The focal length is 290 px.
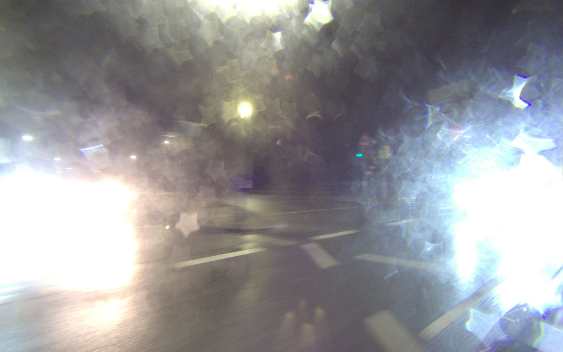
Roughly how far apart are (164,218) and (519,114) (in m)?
47.9

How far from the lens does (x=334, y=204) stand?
45.7 ft

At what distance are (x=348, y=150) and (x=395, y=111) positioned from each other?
6.47 meters

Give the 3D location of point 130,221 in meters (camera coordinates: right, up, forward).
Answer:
(-4.75, -1.51, 9.39)

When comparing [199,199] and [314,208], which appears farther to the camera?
[199,199]

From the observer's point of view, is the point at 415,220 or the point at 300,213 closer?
the point at 415,220

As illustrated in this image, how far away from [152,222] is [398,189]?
2207 cm

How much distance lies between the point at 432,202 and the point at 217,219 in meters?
10.8

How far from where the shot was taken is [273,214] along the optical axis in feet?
33.6

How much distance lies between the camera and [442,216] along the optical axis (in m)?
9.56

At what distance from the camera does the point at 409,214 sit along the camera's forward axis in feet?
32.8

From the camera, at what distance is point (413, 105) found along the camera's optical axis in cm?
3267

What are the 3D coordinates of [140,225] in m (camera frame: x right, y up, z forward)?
(-3.97, -1.46, 8.38)

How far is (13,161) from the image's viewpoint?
58.7m

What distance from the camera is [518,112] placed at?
1559 inches

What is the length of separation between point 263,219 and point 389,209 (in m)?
5.74

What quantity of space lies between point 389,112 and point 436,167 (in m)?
9.59

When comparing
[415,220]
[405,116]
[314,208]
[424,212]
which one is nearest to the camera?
[415,220]

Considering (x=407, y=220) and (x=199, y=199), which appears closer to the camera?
(x=407, y=220)

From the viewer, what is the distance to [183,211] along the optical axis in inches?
429

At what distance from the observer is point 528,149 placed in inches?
1524

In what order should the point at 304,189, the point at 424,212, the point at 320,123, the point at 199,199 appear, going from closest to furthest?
the point at 424,212 < the point at 199,199 < the point at 304,189 < the point at 320,123

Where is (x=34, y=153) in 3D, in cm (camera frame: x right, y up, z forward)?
(-5826, 442, 6980)
